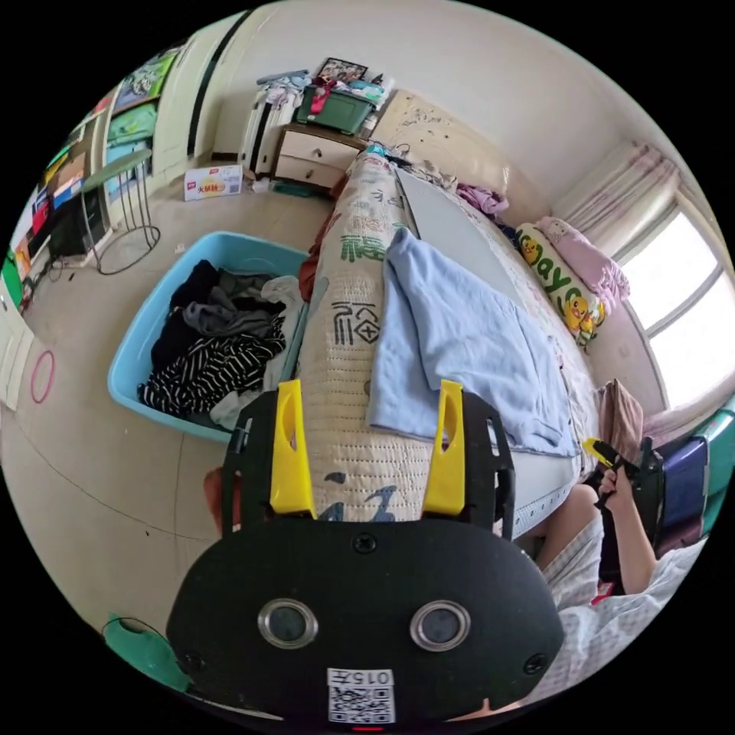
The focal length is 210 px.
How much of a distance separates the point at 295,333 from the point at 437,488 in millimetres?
533

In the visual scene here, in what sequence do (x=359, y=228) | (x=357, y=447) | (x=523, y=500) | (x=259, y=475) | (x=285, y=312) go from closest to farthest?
(x=259, y=475)
(x=357, y=447)
(x=523, y=500)
(x=359, y=228)
(x=285, y=312)

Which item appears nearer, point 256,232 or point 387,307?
point 387,307

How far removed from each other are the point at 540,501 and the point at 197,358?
772 mm

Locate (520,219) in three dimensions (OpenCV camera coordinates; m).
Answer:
(1.552, -1.589, 1.526)

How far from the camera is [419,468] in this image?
207 mm

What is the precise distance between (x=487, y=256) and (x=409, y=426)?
77.9 centimetres

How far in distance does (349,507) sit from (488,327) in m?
0.356

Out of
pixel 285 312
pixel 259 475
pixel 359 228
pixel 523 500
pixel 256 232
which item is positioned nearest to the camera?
pixel 259 475

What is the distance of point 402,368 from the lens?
247 mm

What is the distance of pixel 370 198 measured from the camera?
534 millimetres

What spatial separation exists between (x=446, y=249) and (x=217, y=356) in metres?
0.646

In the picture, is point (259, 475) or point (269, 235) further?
point (269, 235)

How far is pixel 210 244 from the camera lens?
1.550 feet

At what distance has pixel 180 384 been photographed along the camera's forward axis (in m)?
0.381

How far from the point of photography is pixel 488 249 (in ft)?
2.440

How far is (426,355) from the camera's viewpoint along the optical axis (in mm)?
261

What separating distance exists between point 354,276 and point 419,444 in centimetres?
26.1

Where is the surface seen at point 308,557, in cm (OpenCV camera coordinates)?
(-1.5, 4.7, 4.1)

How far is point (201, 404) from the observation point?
409 millimetres

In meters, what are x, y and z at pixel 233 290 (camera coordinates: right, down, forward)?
(-0.453, -0.277, 0.597)

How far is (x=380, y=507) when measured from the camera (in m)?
0.175

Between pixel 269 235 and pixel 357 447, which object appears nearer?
pixel 357 447
